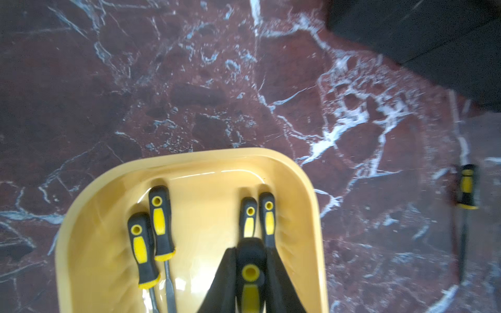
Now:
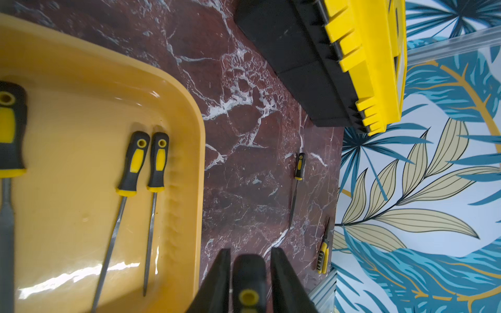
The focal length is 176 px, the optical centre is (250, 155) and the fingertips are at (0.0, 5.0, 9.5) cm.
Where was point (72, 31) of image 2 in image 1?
[188, 124]
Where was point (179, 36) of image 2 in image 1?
[269, 82]
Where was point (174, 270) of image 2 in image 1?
out of view
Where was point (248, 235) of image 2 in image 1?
[387, 295]
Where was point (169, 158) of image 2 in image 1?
[278, 218]
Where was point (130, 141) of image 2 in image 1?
[240, 209]
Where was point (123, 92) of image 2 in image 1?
[227, 165]
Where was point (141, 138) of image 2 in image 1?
[249, 206]
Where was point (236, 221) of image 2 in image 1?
[367, 278]
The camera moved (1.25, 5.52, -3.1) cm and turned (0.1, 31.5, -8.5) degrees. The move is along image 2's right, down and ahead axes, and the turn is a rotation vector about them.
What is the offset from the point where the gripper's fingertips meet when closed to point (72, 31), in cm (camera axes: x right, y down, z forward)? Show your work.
Match in image 1: (188, 124)
Lens distortion: small, but non-square pixels can throw off triangulation
Estimated depth ≈ 14.9 cm
Right of the camera ≈ -15.1 cm
Down from the camera ≈ -9.9 cm
Offset = (right, down, depth) - fingertips = (-15.1, -9.9, 14.9) - (0.0, 5.0, 9.5) = (-15.1, -14.9, 5.4) cm
Would closing now pinch that exact spot? no
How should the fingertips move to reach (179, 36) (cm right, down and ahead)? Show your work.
Match in image 1: (269, 82)
Lens distortion: small, but non-square pixels can throw off triangulation
Estimated depth ≈ 21.3 cm
Right of the camera ≈ -8.6 cm
Down from the camera ≈ -13.6 cm
Offset = (right, down, depth) - fingertips = (-8.6, -13.6, 21.3) - (0.0, 5.0, 9.5) = (-8.6, -18.6, 11.8) cm
Would closing now pinch that exact spot? no
